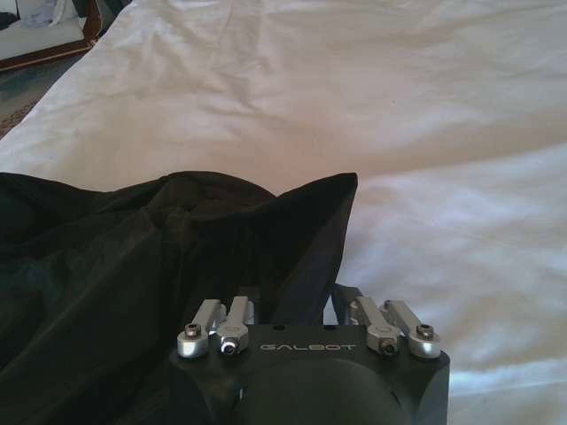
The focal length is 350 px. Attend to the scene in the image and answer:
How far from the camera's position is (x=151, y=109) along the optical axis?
1.808 ft

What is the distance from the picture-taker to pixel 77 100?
25.97 inches

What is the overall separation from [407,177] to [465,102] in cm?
13.7

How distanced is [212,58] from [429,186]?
1.622 ft

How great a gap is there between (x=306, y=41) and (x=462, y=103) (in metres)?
0.331

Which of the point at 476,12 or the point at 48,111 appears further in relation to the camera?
the point at 48,111

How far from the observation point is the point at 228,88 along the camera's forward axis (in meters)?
0.543

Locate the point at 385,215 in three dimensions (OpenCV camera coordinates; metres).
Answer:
(0.098, 0.001, 0.320)

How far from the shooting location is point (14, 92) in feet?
9.623

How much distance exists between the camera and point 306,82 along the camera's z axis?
51.1 centimetres

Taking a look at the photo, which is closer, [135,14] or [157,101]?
[157,101]

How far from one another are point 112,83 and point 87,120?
5.65 inches

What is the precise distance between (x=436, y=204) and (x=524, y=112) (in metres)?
0.157

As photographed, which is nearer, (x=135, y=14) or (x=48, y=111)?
(x=48, y=111)

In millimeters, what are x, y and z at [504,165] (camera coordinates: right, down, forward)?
(206, -46, 316)

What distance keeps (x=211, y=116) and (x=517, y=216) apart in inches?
15.34

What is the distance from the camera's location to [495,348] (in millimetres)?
224

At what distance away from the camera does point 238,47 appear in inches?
26.24

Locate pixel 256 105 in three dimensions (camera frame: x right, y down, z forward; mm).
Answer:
(-33, -157, 500)

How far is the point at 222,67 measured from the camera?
604 millimetres

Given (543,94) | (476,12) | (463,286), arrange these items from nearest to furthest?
1. (463,286)
2. (543,94)
3. (476,12)

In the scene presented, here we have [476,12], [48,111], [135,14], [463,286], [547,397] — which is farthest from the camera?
[135,14]

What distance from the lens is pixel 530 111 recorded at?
35.7 centimetres
